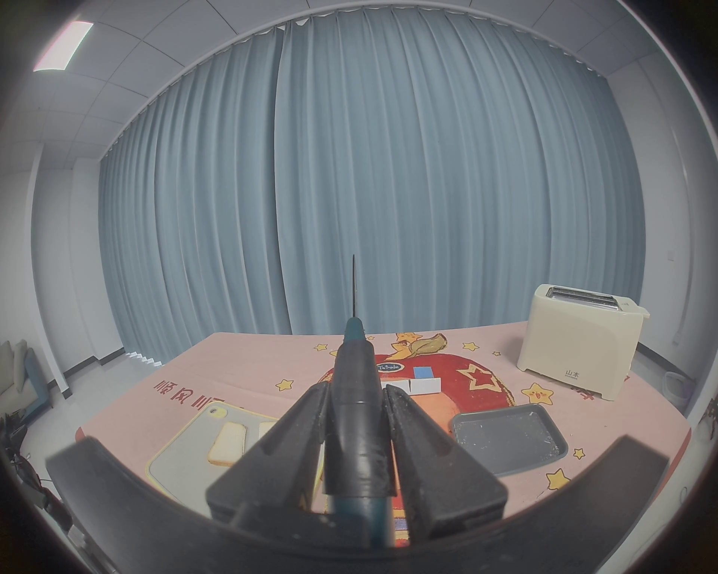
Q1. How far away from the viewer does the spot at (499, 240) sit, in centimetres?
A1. 88.1

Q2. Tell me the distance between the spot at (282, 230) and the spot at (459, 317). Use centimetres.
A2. 108.9

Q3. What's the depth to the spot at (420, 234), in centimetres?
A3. 94.2

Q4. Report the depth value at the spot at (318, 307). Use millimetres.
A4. 1081

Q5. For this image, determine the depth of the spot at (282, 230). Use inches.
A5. 38.4

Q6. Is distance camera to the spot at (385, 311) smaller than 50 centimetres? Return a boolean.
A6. false

